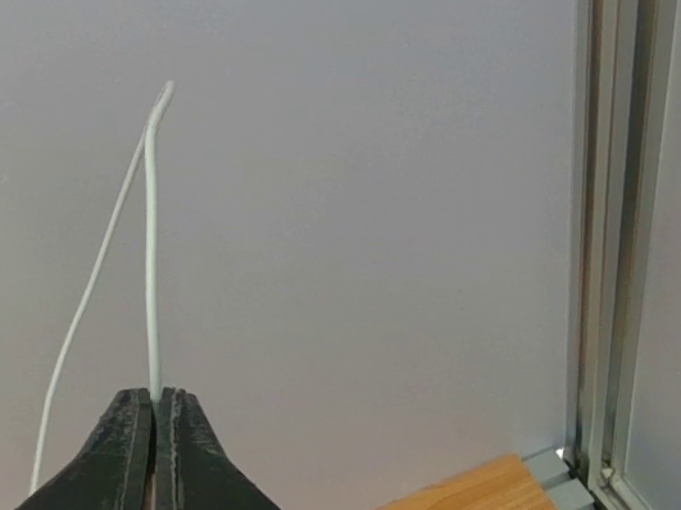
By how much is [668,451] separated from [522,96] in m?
0.283

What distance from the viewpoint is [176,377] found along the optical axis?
466 mm

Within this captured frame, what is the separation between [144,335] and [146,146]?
0.116m

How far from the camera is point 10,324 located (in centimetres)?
39.6

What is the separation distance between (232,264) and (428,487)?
29.2cm

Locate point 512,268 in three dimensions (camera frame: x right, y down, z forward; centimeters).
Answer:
(9.7, 0.9, 52.3)

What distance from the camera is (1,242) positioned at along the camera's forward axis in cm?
36.8

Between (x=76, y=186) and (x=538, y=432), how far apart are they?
0.416 meters

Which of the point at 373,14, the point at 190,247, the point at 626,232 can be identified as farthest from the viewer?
the point at 626,232

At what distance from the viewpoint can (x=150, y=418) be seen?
0.123m

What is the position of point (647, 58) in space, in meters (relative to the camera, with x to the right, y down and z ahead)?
(0.137, -0.090, 0.433)

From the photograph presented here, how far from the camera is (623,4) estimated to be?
0.413m

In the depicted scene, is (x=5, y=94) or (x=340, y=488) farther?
(x=340, y=488)

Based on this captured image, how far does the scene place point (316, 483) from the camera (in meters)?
0.581

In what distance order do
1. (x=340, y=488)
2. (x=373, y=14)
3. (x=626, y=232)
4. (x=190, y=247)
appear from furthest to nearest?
1. (x=340, y=488)
2. (x=626, y=232)
3. (x=190, y=247)
4. (x=373, y=14)

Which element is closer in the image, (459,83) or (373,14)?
(373,14)

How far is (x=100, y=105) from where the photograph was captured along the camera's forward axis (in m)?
0.351

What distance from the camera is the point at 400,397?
0.560 m

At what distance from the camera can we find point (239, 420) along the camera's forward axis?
1.672 feet

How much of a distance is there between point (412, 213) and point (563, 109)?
0.090 m

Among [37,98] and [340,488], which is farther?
[340,488]

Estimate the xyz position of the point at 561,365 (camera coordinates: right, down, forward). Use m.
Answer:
(0.145, 0.077, 0.605)

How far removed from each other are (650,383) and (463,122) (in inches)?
9.58
